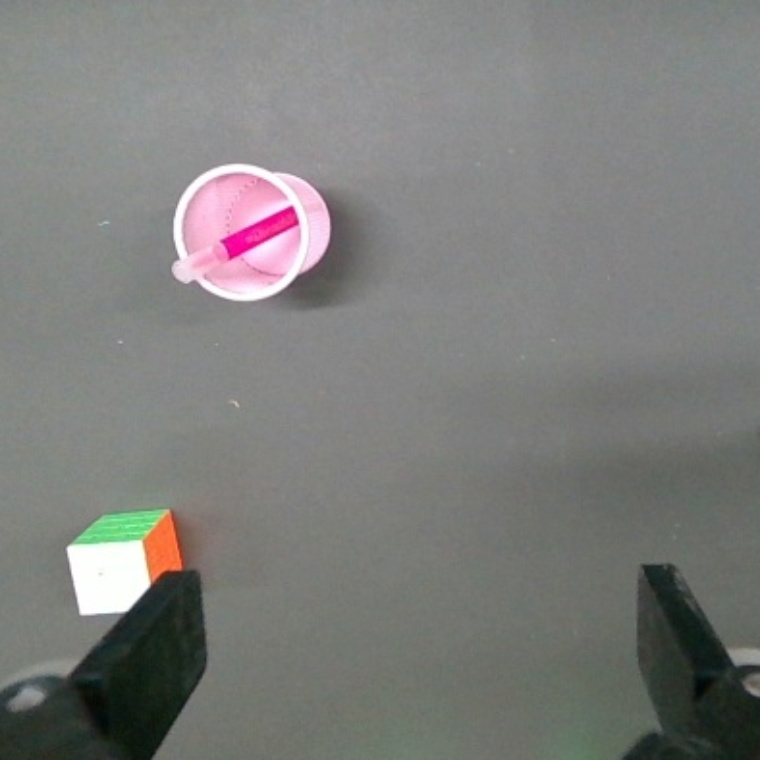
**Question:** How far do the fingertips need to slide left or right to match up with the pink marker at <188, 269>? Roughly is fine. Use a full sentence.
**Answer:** In the left-right direction, the pink marker at <188, 269> is displaced from the claw by 7 inches left.

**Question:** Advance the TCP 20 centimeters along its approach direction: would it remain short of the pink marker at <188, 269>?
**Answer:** Yes.

